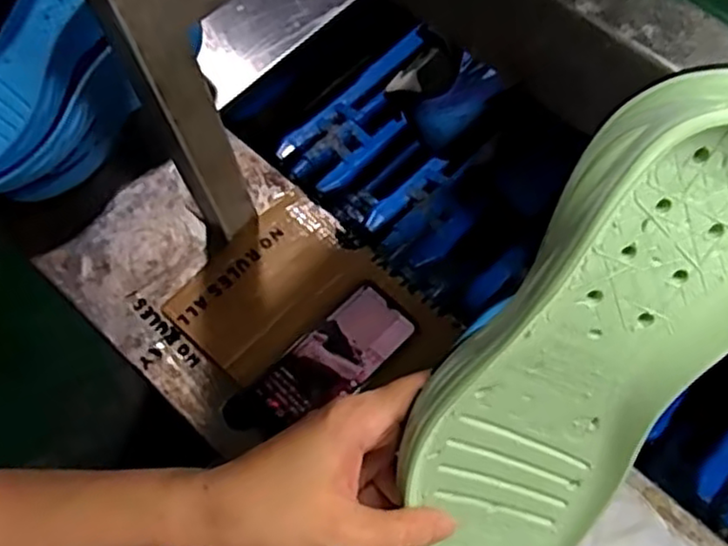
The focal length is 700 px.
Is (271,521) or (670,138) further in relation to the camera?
(271,521)

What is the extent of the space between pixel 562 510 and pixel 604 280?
0.413 ft

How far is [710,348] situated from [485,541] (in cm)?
14.1

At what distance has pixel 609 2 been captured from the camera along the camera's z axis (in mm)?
322

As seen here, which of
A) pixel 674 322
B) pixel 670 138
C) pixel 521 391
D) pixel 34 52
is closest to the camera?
pixel 670 138

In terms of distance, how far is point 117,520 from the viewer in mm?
305

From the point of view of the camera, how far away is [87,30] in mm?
673

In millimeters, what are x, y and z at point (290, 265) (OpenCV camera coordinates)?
(-70, -7, 686)

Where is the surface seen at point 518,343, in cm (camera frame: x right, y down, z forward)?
(6.1, 2.8, 27.1)

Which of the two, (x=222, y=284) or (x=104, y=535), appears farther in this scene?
(x=222, y=284)

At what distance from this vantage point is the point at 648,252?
24.8 cm

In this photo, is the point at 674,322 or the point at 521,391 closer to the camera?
the point at 674,322

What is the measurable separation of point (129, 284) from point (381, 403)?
1.503ft

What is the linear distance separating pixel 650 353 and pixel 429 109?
1.758 ft

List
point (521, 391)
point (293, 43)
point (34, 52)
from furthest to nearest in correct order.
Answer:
point (293, 43)
point (34, 52)
point (521, 391)

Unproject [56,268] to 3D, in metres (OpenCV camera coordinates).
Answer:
(-0.297, -0.004, 0.707)

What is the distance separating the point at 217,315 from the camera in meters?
0.674

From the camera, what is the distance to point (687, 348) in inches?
10.24

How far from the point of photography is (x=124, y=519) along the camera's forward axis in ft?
1.000

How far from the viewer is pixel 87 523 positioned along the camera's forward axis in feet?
1.006

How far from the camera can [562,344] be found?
0.891 feet

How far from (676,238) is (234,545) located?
217mm

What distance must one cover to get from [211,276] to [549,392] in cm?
46.1
